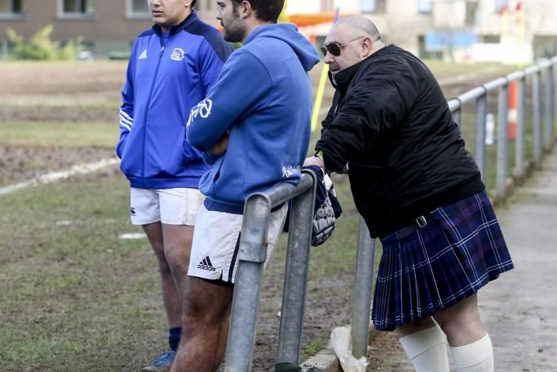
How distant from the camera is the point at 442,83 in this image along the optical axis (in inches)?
2295

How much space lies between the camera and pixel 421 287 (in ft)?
31.5

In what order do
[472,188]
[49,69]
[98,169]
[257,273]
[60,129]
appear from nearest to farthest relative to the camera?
[257,273], [472,188], [98,169], [60,129], [49,69]

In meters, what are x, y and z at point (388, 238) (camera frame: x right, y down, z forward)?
(0.40, 0.19, 9.71)

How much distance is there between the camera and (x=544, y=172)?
29.0 meters

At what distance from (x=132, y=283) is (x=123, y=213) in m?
6.05

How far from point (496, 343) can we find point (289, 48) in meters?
4.97

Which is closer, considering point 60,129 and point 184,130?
point 184,130

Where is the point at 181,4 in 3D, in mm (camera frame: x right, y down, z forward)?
(-392, -736, 10745)

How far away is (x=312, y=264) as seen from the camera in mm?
17527

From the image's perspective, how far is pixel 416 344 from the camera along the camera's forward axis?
10.2 m

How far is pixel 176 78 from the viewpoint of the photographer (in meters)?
10.7

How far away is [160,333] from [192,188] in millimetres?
2736

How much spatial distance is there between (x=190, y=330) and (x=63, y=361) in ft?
9.56

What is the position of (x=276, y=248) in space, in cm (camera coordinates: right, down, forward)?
(-1, 45, 1897)

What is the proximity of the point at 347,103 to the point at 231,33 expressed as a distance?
0.47 meters

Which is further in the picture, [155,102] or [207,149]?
[155,102]

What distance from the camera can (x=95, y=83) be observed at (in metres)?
62.2

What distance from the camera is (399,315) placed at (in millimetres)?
9773

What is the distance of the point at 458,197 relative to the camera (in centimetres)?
954

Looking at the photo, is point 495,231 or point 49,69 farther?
point 49,69

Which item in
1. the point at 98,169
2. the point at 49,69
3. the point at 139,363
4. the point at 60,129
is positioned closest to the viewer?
the point at 139,363

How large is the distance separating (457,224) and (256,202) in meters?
1.80
